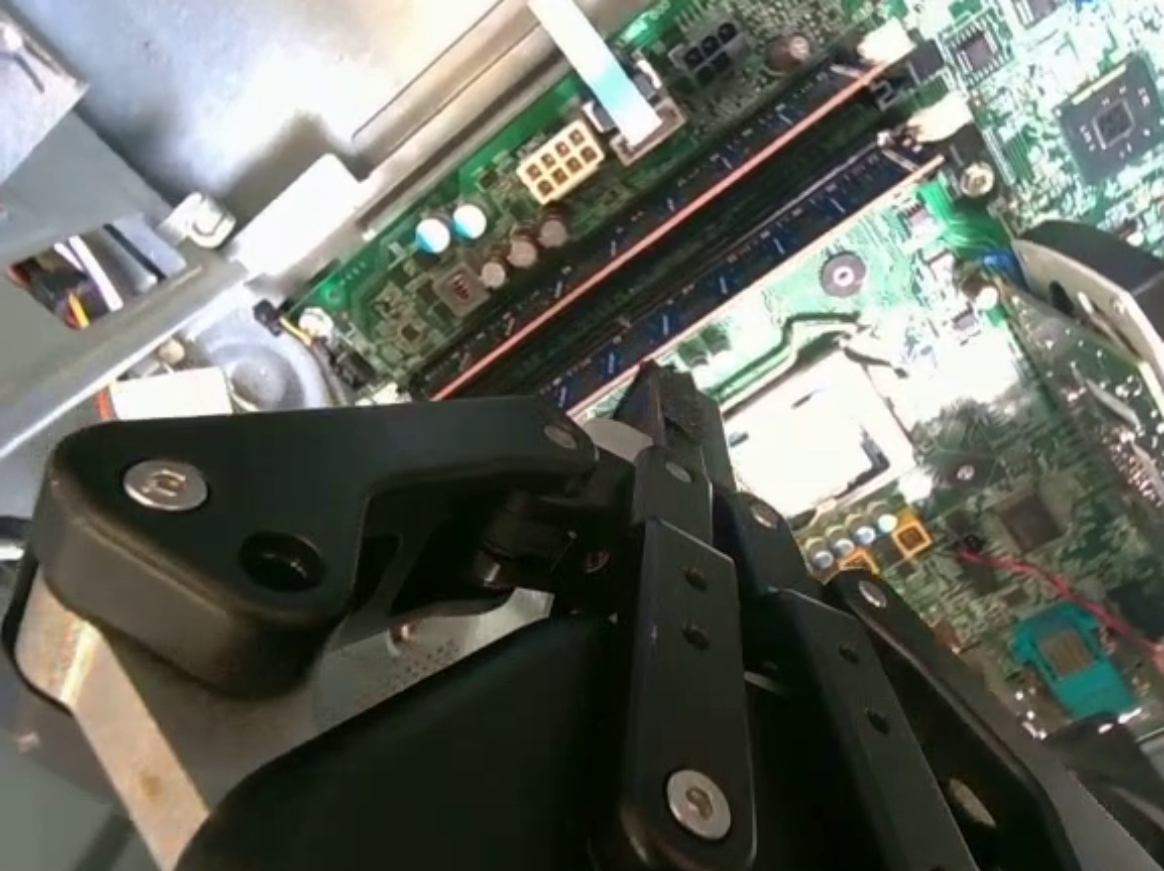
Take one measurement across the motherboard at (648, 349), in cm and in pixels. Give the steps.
Physical size ≈ 19.3 cm
Edges: (327, 349), (1142, 349)
Apparent size = 1142 - 327 = 815 px
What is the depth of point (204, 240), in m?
0.193
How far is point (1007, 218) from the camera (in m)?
0.203
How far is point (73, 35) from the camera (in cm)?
19.1
